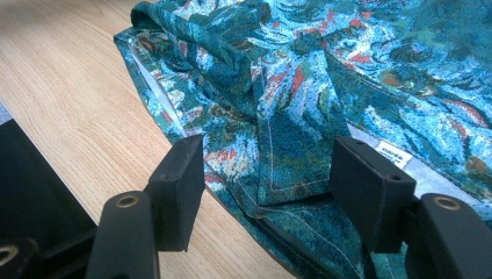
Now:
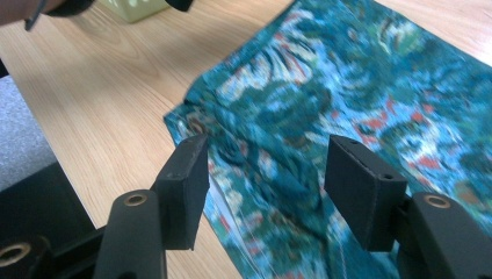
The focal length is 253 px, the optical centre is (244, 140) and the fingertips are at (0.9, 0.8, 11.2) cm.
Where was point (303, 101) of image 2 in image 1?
[243, 13]
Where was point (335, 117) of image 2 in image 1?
[277, 27]
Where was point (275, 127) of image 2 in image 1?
[218, 36]
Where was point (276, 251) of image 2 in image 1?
[214, 134]
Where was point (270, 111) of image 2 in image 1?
[214, 25]
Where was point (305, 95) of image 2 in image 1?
[245, 8]
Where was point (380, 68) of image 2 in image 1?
out of view
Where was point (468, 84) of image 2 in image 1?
out of view
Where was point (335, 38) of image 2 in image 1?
out of view
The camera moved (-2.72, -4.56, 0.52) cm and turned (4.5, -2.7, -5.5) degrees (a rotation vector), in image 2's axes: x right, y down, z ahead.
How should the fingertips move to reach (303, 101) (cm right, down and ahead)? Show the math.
Same point in image 1: (243, 13)
Lens distortion: small
Without the rotation = (243, 13) rotated by (-4.5, 2.7, 5.5) degrees = (266, 38)
Shift in y = 38 - 101 = -63 px
Pixels from centre = 38 - 140 = -102 px
Depth = (focal length · move down - pixels from centre · move ahead) / shift = (253 · (-4.56) - (-102) · 0.52) / (-63) = (-1153.68 - (-53.04)) / (-63) = -1100.64 / (-63) = 17.5 cm
Right of the camera = (x - centre x) · depth / focal length = (303 - 244) · 17.5 / 253 = 4.1 cm
Down from the camera = (y - centre y) · depth / focal length = (101 - 140) · 17.5 / 253 = -2.7 cm
Offset = (right, down, depth) - fingertips = (4.1, -2.7, 17.5) - (0.9, 0.8, 11.2) = (3.2, -3.5, 6.3) cm
Is that point where the fingertips would close? no
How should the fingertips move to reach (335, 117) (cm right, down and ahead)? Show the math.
Same point in image 1: (277, 27)
Lens distortion: small
Without the rotation = (277, 27) rotated by (-4.5, 2.7, 5.5) degrees = (298, 53)
Shift in y = 53 - 117 = -64 px
Pixels from centre = 53 - 140 = -87 px
Depth = (focal length · move down - pixels from centre · move ahead) / shift = (253 · (-4.56) - (-87) · 0.52) / (-64) = (-1153.68 - (-45.24)) / (-64) = -1108.44 / (-64) = 17.3 cm
Right of the camera = (x - centre x) · depth / focal length = (335 - 244) · 17.3 / 253 = 6.2 cm
Down from the camera = (y - centre y) · depth / focal length = (117 - 140) · 17.3 / 253 = -1.6 cm
Offset = (right, down, depth) - fingertips = (6.2, -1.6, 17.3) - (0.9, 0.8, 11.2) = (5.3, -2.4, 6.1) cm
Is that point where the fingertips would close? no
